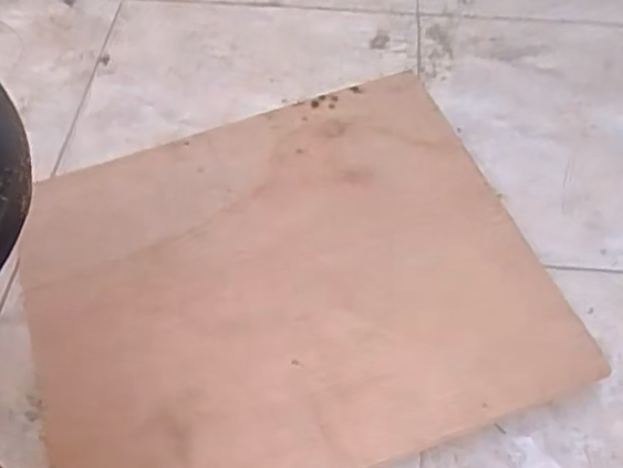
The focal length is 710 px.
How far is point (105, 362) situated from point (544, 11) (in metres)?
0.731

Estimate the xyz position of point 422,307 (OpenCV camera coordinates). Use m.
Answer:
(0.100, 0.066, 0.645)

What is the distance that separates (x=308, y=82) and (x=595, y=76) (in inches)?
13.96

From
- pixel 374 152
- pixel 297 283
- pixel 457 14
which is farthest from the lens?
pixel 457 14

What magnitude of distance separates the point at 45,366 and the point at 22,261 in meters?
0.119

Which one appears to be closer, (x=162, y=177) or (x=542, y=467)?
(x=542, y=467)

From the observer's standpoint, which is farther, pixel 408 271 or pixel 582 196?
pixel 582 196

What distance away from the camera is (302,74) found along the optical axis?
864 millimetres

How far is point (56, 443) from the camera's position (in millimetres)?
593

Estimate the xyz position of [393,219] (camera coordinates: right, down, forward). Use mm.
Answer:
(81, -14, 706)

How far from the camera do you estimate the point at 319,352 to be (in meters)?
0.625

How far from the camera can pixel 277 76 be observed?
2.886 ft

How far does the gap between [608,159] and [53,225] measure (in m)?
0.597

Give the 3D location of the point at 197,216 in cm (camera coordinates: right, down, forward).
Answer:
(-11.4, -1.8, 71.7)

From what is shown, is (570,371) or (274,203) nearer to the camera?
(570,371)

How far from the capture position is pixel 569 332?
0.618 m

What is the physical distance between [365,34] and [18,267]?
52.4cm

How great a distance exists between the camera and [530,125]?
82.4 cm

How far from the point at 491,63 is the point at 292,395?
524 millimetres

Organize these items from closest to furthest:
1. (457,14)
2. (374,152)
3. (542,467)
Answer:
(542,467), (374,152), (457,14)

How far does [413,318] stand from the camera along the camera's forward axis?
2.096 ft

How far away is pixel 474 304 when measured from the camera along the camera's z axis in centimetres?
64.6

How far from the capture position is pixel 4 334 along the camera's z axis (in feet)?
2.198
